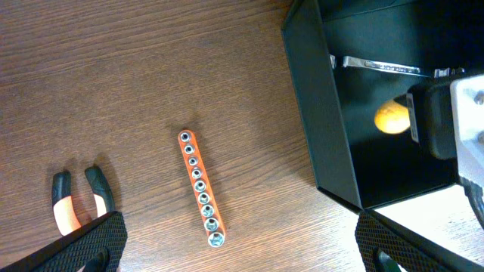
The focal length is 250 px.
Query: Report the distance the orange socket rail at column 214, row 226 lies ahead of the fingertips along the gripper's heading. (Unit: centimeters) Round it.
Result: 11 cm
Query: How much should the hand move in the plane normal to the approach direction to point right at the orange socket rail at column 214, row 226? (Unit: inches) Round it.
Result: left: 1 in, then down: 4 in
